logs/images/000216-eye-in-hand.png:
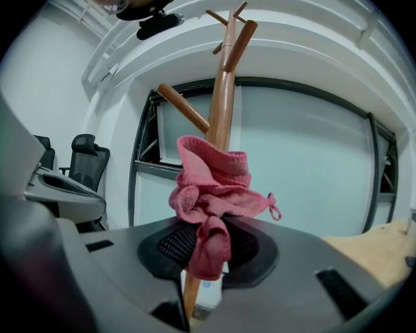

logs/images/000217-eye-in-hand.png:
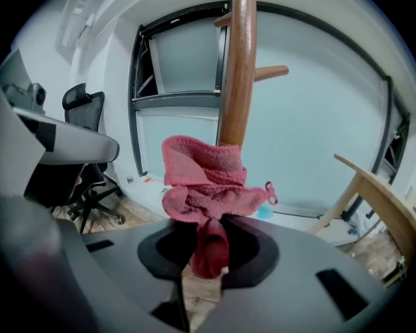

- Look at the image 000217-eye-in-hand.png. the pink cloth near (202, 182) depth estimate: 3.5 inches
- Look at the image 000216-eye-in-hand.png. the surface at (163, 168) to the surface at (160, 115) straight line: 25.0 inches
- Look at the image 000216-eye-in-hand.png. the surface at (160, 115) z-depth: 38.3 inches
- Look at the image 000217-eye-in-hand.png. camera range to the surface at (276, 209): 29.3 inches
